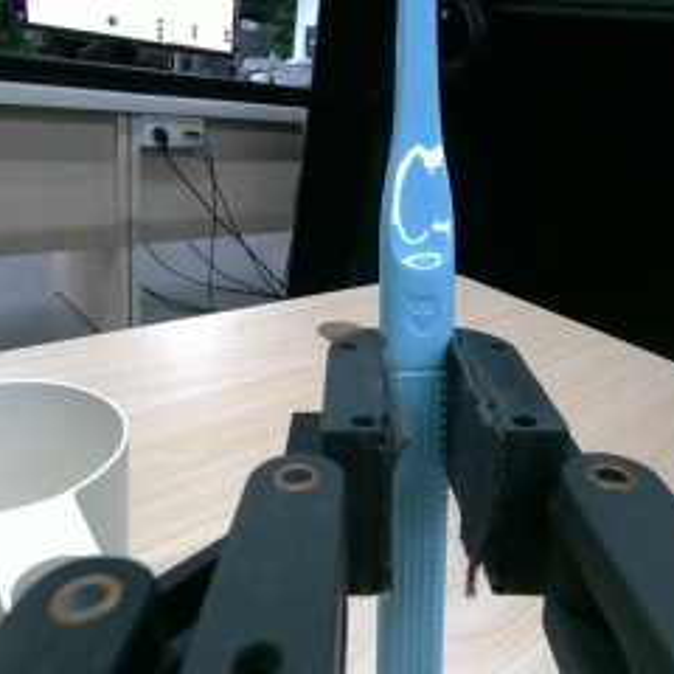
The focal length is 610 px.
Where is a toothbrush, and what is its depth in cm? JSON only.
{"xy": [419, 349], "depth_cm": 9.5}
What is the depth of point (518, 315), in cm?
62.5
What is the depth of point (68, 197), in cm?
137.2
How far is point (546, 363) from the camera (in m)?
0.527
